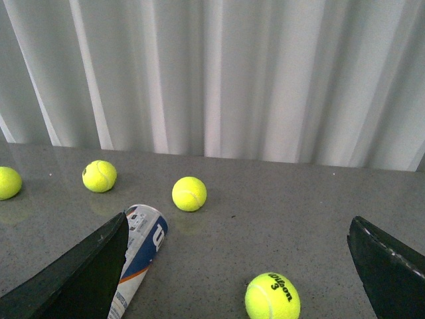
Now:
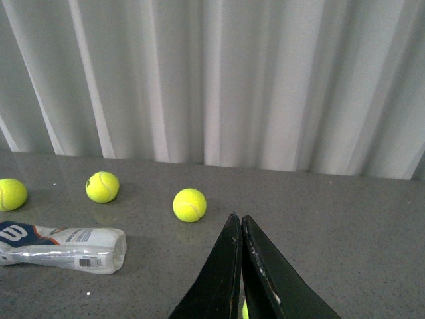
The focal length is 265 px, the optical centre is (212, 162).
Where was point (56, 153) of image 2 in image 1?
[53, 144]
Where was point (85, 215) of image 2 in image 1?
[82, 205]
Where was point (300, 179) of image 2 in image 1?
[302, 170]
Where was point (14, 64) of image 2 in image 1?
[10, 51]
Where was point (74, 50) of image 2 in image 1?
[72, 36]
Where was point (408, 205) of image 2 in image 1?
[413, 196]
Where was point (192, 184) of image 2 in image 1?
[192, 174]
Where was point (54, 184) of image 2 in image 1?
[50, 174]
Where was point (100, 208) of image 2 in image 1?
[97, 197]
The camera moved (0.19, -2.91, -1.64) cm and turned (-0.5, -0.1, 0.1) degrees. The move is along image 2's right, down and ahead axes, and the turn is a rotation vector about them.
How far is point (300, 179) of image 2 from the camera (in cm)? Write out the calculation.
In image 1: (302, 170)
Lens distortion: small
With the camera's turn undone = (302, 170) rotated by (0.5, 0.1, -0.1) degrees = (303, 168)
Disparity in y = 168 - 179 = -11 px
Pixels from centre = 168 - 162 = 6 px
Depth = (focal length × move down - pixels from centre × move ahead) / disparity = (265 × (-2.91) - 6 × (-1.64)) / (-11) = (-771.15 - (-9.84)) / (-11) = -761.31 / (-11) = 69.2 cm
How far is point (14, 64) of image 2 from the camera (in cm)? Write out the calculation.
In image 1: (10, 51)
Lens distortion: small
With the camera's turn undone = (10, 51) rotated by (0.5, 0.1, -0.1) degrees = (10, 49)
Disparity in y = 49 - 64 = -15 px
Pixels from centre = 49 - 162 = -113 px
Depth = (focal length × move down - pixels from centre × move ahead) / disparity = (265 × (-2.91) - (-113) × (-1.64)) / (-15) = (-771.15 - 185.32) / (-15) = -956.47 / (-15) = 63.8 cm
